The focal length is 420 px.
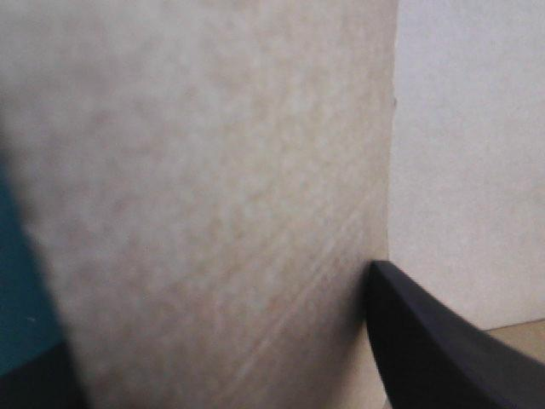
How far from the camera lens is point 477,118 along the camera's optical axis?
0.17 m

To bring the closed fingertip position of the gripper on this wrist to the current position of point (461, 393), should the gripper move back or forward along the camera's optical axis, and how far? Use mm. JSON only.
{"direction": "back", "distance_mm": 54}

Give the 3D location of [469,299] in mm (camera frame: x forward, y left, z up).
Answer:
(197, -93, -54)

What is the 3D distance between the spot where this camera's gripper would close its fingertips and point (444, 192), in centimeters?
9.7

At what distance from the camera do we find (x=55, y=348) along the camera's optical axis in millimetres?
77

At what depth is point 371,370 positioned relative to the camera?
0.415 feet

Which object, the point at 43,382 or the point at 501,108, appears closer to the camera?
the point at 43,382

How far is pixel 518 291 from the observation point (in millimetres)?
200

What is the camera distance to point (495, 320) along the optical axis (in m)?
0.20

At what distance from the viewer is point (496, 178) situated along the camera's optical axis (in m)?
0.18

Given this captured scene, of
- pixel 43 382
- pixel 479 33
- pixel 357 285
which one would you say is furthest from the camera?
pixel 479 33

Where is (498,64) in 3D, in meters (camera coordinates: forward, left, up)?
(0.165, -0.089, 0.046)

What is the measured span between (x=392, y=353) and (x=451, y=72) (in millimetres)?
112

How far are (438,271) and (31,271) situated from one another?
168 millimetres

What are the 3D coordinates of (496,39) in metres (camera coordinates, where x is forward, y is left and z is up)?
(0.162, -0.087, 0.055)

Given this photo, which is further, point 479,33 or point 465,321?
point 479,33

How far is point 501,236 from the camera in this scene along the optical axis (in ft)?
0.62

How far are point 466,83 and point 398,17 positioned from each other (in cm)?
3.8

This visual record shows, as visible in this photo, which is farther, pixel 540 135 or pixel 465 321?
pixel 540 135

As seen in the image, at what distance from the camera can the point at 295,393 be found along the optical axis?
0.296 feet

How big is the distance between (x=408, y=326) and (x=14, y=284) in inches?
5.67

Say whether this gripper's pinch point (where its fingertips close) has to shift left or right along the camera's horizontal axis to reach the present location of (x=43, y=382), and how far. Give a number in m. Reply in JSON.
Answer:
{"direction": "left", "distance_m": 0.036}

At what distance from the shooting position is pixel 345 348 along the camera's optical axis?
109 mm

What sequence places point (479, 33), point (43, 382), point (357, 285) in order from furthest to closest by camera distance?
point (479, 33) > point (357, 285) > point (43, 382)

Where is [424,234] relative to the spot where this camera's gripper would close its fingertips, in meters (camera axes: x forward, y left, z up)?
(0.063, -0.065, 0.009)
